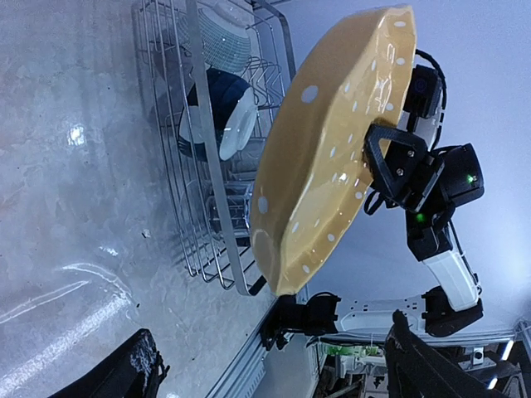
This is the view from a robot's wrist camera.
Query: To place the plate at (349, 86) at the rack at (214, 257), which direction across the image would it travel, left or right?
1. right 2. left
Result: 2
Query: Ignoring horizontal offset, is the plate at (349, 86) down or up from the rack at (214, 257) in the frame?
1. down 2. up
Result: 2
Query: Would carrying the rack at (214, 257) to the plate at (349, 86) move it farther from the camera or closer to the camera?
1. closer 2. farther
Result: 1
